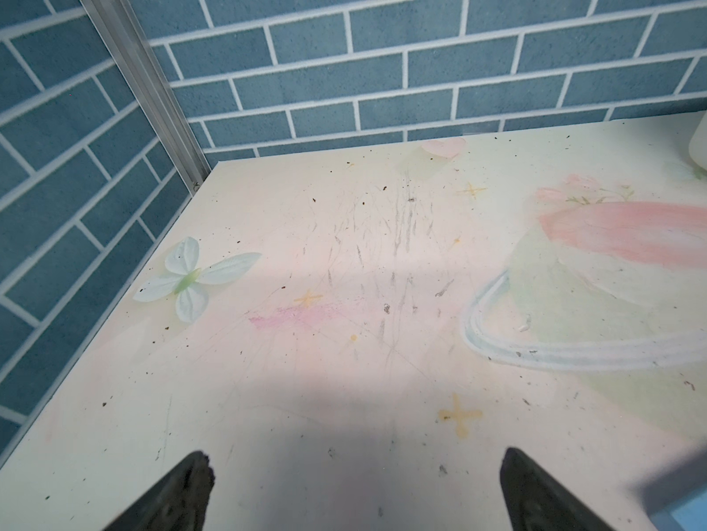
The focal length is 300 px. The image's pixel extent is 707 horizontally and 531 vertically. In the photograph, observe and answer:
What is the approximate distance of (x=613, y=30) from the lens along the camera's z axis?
12.83 inches

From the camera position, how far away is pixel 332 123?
1.365ft

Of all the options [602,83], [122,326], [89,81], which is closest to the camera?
[122,326]

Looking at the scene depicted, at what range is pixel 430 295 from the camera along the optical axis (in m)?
0.227

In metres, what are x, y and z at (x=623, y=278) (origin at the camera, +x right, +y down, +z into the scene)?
(0.195, 0.010, 0.214)

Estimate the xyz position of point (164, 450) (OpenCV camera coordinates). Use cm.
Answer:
(-11.6, 10.6, 17.6)

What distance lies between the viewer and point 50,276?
0.276 metres

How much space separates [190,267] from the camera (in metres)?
0.289

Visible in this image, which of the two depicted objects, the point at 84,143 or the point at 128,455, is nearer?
the point at 128,455

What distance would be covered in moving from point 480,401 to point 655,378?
0.100 m

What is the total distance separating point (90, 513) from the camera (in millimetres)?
158

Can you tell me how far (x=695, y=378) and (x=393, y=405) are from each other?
0.560 feet

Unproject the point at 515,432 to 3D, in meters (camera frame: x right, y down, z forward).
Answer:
(0.088, 0.086, 0.157)

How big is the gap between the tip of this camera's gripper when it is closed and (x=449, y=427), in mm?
94

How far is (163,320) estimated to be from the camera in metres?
0.248

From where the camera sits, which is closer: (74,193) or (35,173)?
(35,173)

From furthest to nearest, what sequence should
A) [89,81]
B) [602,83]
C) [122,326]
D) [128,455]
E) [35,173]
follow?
[602,83] → [89,81] → [35,173] → [122,326] → [128,455]

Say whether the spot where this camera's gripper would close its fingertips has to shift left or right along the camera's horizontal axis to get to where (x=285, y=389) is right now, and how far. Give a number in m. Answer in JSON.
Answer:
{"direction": "left", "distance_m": 0.045}

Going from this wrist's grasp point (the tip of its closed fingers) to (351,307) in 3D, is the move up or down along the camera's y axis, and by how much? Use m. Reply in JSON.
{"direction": "up", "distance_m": 0.025}

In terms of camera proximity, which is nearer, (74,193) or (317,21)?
(74,193)

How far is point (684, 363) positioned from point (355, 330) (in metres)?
0.197

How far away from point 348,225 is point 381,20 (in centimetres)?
22.0

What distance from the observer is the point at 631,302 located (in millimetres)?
200

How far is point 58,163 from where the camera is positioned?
11.52 inches

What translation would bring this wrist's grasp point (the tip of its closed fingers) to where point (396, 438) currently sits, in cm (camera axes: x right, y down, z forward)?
(2.4, 3.5, 7.0)

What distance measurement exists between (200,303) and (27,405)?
16.9cm

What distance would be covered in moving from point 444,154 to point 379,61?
5.03 inches
